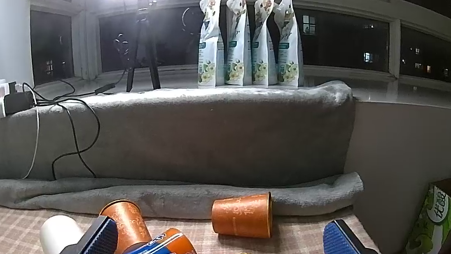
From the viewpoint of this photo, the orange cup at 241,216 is 34.4 centimeters away.
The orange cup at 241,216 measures 5.7 centimeters across.
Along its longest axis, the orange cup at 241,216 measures 8.6 centimeters.
